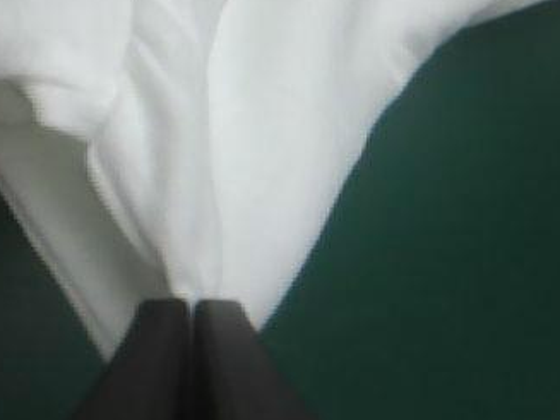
Range to pixel (x=389, y=199)?
~29.0 cm
Range to pixel (x=202, y=384)?
~9.9 cm
Range to pixel (x=379, y=355)?
~29.4 cm
Range to pixel (x=530, y=396)?
~32.6 cm
Range to pixel (x=252, y=390)?
~9.2 cm
Range to pixel (x=375, y=326)?
~29.3 cm
How long would a straight line from pixel (x=530, y=396) to pixel (x=389, y=199) be?
~9.5 cm
distance from camera to pixel (x=511, y=227)?
~31.3 cm
